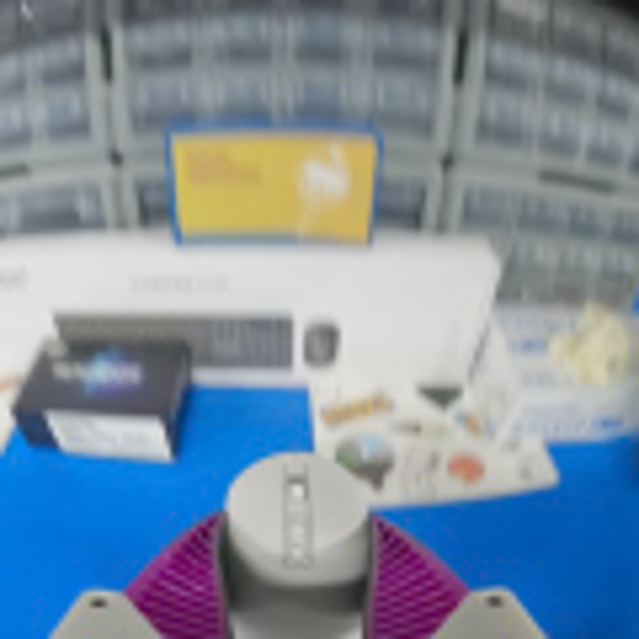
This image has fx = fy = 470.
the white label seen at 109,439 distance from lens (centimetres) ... 33.5
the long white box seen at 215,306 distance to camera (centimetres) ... 37.8
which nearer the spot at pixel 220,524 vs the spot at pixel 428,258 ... spot at pixel 220,524
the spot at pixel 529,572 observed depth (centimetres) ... 28.2
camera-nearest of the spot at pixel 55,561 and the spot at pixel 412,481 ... spot at pixel 55,561
